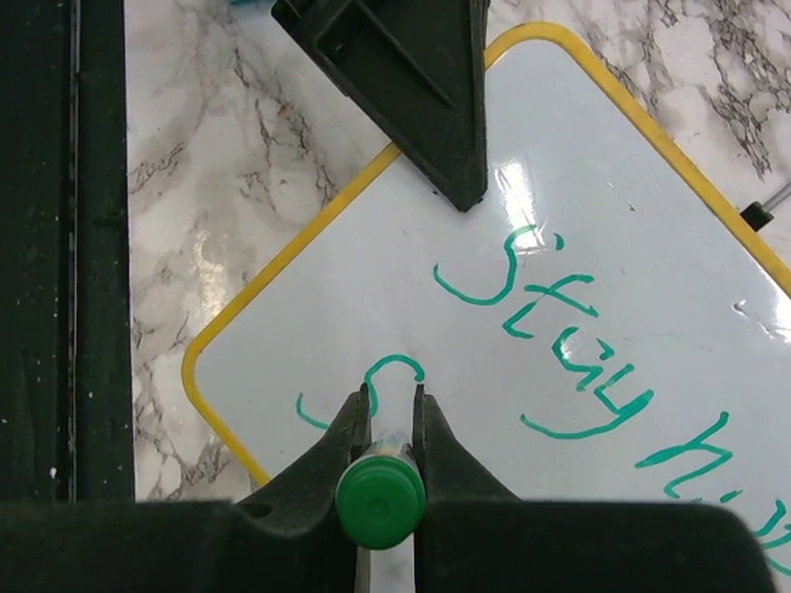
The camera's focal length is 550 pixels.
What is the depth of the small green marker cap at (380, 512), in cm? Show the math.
Actual size ≈ 1.1 cm
Edges: (380, 456), (380, 549)
Size in pixels = 549 − 456 = 93 px
Distance from the camera = focal length × actual size / size in pixels = 550 × 1.1 / 93 = 6.5 cm
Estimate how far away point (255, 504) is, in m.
0.076
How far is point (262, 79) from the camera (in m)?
0.329
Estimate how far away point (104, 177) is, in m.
0.309
